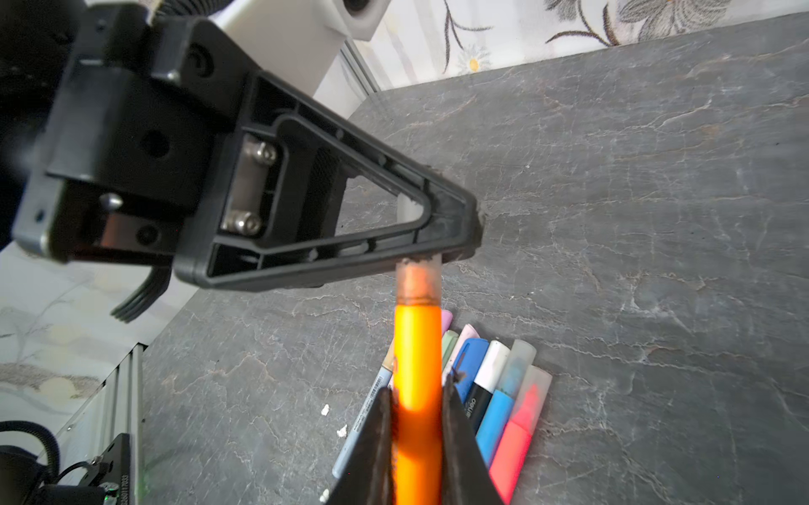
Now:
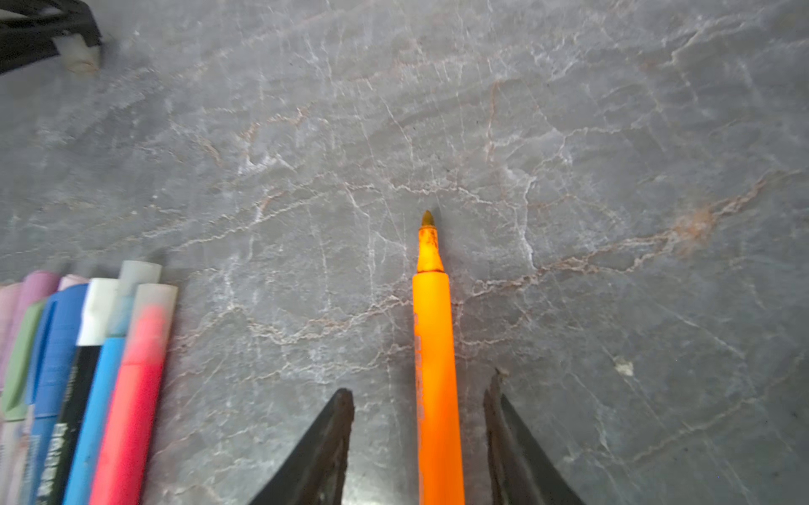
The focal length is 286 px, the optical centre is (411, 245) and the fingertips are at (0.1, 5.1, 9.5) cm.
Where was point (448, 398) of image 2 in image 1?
out of view
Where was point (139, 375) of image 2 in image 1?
[522, 438]
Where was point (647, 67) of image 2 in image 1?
out of view
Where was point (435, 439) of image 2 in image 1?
out of view
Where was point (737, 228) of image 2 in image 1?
out of view
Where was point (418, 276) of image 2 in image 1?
out of view
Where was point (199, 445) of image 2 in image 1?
out of view
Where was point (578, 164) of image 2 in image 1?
out of view
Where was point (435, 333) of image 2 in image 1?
out of view
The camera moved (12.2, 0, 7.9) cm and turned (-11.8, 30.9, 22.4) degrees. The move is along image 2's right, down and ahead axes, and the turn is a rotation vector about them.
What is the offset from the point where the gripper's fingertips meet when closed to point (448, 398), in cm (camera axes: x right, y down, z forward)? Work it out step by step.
In image 1: out of view, so can't triangulate
Estimated depth ≈ 10.3 cm
Right of the camera ≈ 1.3 cm
Down from the camera ≈ 5.2 cm
Offset = (right, down, depth) − fingertips = (1.3, 5.2, 10.3) − (0.1, 5.1, 9.5) = (1.2, 0.1, 0.8) cm
Would the fingertips close on that exact spot? maybe
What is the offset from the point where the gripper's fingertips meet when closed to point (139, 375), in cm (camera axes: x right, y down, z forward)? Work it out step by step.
In image 1: (522, 438)
Lens distortion: small
With the camera's turn undone = (522, 438) rotated by (11.8, -30.9, -22.4) degrees = (406, 330)
Shift in x = 406 − 139 = 267 px
Pixels from centre = 406 − 411 = -5 px
Depth = (focal length × move right − pixels from centre × move ahead) ÷ shift = (286 × 12.2 − (-5) × 7.9) ÷ 267 = (3489.2 − (-39.5)) ÷ 267 = 3528.7 ÷ 267 = 13.2 cm
Right of the camera ≈ -12.6 cm
Down from the camera ≈ 5.6 cm
Offset = (right, down, depth) − fingertips = (-12.6, 5.6, 13.2) − (0.1, 5.1, 9.5) = (-12.7, 0.5, 3.7) cm
Would the fingertips close on that exact spot? no
